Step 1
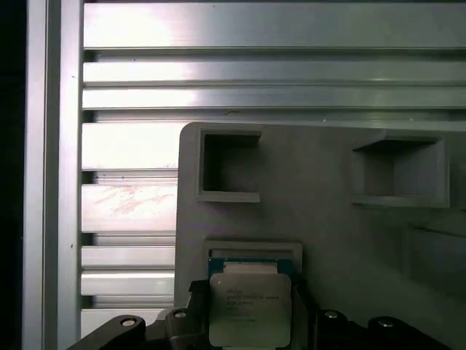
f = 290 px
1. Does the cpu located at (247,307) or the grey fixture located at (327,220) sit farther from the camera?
grey fixture
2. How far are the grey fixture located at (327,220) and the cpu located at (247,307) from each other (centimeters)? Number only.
7.3
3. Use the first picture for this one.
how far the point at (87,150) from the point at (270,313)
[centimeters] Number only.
14.8
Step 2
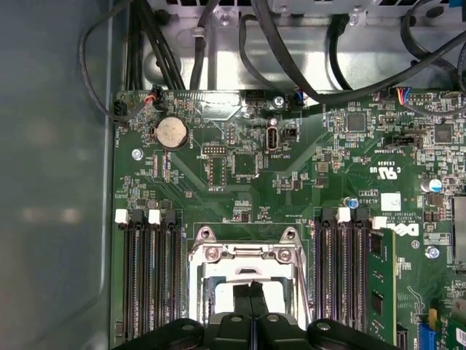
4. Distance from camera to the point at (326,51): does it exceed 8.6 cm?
yes
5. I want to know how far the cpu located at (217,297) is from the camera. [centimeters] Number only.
18.0
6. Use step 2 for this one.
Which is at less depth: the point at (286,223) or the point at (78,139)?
point at (78,139)
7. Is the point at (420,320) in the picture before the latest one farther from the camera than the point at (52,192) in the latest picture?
yes
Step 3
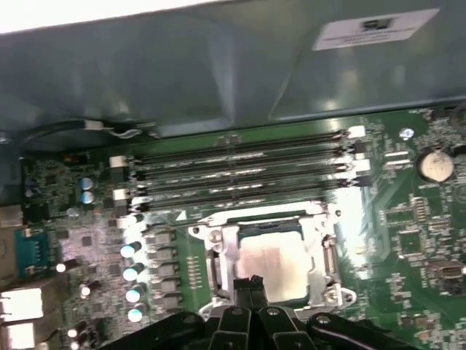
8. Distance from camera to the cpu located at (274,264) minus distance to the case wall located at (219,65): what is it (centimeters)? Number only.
8.8
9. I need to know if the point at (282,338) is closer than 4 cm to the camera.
no
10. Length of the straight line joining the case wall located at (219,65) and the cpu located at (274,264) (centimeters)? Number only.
13.0
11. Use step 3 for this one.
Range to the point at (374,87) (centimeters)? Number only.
14.2
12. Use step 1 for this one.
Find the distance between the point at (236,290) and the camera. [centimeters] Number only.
14.8
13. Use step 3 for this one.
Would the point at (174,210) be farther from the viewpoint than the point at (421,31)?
yes
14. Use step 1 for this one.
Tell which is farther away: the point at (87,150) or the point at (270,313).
point at (87,150)
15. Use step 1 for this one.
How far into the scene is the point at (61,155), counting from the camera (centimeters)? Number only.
18.6
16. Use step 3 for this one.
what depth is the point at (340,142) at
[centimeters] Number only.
18.5
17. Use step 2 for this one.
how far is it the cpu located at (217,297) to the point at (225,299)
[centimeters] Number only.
0.5
